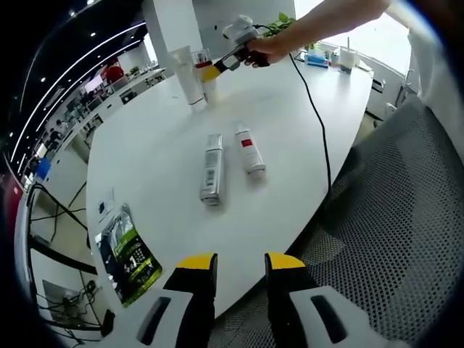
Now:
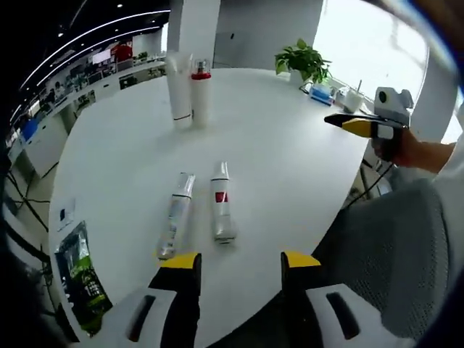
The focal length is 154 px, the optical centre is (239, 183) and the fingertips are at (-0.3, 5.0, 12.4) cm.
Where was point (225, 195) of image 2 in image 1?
[250, 141]
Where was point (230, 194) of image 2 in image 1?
[253, 140]
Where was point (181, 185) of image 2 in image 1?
[212, 143]
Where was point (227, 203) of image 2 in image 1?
[252, 146]
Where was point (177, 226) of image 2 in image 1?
[214, 170]
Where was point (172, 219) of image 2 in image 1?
[210, 166]
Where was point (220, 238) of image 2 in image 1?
[252, 170]
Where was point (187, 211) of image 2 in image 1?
[221, 159]
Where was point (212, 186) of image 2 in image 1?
[237, 139]
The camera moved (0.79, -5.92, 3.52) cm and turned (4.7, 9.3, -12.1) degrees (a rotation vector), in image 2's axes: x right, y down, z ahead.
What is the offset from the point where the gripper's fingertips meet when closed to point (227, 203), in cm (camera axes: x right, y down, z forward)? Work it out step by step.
In image 1: (252, 146)
Lens distortion: small
Without the rotation = (252, 146) rotated by (-4.7, -9.3, 12.1) degrees = (233, 160)
Shift in y = 160 - 203 = -43 px
Pixels from centre = 160 - 183 = -23 px
Depth = (focal length × move down - pixels from centre × move ahead) / shift = (154 × (-5.92) - (-23) × 3.52) / (-43) = (-911.68 - (-80.96)) / (-43) = -830.72 / (-43) = 19.3 cm
Right of the camera = (x - centre x) × depth / focal length = (227 - 239) × 19.3 / 154 = -1.5 cm
Down from the camera = (y - centre y) × depth / focal length = (203 - 183) × 19.3 / 154 = 2.5 cm
Offset = (right, down, depth) - fingertips = (-1.5, 2.5, 19.3) - (-0.3, 5.0, 12.4) = (-1.2, -2.5, 6.9) cm
Is that point where the fingertips would close? no
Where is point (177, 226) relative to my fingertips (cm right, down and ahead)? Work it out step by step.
In image 1: (214, 170)
Lens distortion: too large to triangulate
Estimated depth ≈ 15.6 cm
Right of the camera ≈ -6.9 cm
Down from the camera ≈ 4.8 cm
Offset = (right, down, depth) - fingertips = (-6.9, 4.8, 15.6) - (-0.3, 5.0, 12.4) = (-6.6, -0.2, 3.2) cm
Is that point where the fingertips would close? no
